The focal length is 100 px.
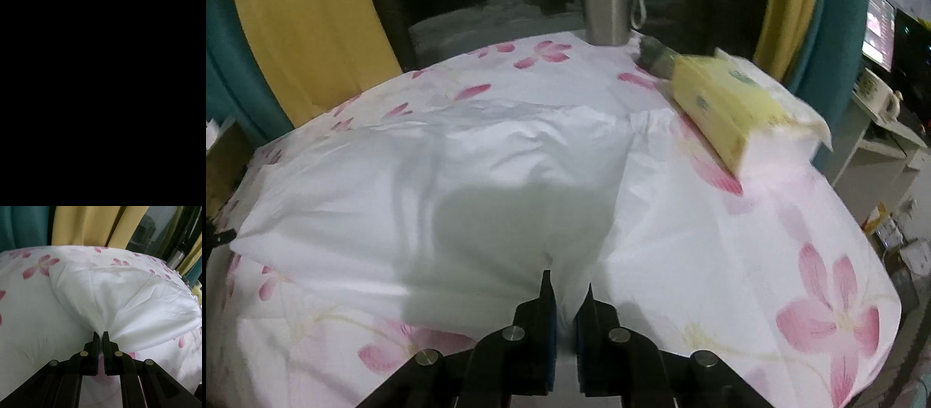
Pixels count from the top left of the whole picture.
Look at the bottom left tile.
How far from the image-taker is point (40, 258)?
19.5cm

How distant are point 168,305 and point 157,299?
0.039 meters

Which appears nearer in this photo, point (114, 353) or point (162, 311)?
point (114, 353)

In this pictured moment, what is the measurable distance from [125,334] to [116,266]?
0.649 feet

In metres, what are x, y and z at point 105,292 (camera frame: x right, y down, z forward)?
(0.008, -0.026, 0.179)

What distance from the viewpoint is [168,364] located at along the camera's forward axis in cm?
12.4

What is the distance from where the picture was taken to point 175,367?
12.2cm

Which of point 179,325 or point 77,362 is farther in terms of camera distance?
point 179,325

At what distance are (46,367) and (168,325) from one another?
0.219 m

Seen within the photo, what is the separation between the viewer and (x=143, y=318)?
0.164 meters

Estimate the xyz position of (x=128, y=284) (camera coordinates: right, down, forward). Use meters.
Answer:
(0.063, -0.051, 0.218)

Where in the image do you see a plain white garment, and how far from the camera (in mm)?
[117, 293], 187 mm

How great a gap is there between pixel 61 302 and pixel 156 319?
17.5cm

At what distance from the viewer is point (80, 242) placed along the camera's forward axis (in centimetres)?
28.1

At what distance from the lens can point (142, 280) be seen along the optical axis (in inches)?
9.77

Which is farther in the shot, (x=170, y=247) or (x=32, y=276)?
(x=170, y=247)

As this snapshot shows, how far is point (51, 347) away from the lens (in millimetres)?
101

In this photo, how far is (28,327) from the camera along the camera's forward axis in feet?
0.340
